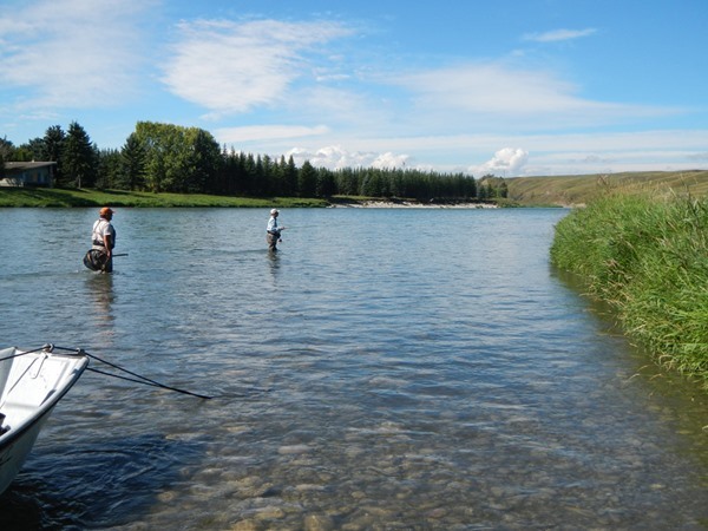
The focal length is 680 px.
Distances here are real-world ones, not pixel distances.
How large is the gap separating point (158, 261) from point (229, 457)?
24.8m

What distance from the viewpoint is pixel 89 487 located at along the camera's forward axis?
6.95 m

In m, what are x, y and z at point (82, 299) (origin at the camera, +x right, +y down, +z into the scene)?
(-7.87, 0.97, 19.53)

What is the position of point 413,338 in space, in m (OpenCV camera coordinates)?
(1.29, 1.57, 14.58)

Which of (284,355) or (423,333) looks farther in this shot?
(423,333)

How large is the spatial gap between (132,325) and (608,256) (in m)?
12.1

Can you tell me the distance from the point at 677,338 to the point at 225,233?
46974 mm

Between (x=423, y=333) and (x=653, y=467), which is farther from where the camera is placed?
(x=423, y=333)

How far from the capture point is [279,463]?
7.63 m

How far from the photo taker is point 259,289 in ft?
73.1

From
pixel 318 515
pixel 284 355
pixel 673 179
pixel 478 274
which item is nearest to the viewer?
pixel 318 515

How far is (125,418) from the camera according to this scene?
908cm

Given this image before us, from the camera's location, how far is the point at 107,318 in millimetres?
16516

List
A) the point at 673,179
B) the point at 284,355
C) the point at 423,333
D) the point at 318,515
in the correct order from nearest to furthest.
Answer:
1. the point at 318,515
2. the point at 284,355
3. the point at 423,333
4. the point at 673,179

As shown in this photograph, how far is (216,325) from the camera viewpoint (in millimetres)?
15789

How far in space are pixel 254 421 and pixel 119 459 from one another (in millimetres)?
1893

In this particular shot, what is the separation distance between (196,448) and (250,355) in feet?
15.5

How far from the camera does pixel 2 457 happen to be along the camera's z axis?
5.71m

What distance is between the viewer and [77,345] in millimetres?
13383

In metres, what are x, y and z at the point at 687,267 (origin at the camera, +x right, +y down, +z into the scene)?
(5.70, 0.03, 11.55)

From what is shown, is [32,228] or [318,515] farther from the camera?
[32,228]

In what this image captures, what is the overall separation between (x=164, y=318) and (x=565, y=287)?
45.4 ft

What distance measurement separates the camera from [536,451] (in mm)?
8023
